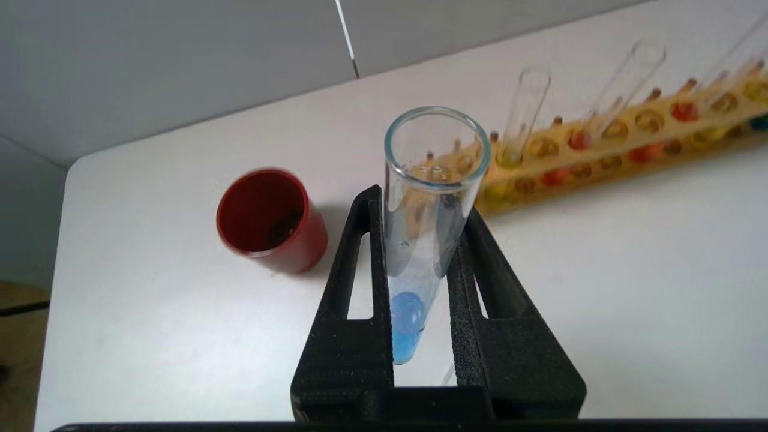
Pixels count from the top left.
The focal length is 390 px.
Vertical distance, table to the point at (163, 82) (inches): 3.1
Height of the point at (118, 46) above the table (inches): 5.3
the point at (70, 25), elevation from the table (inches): 6.6
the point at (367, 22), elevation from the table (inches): 3.3
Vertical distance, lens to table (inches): 14.9
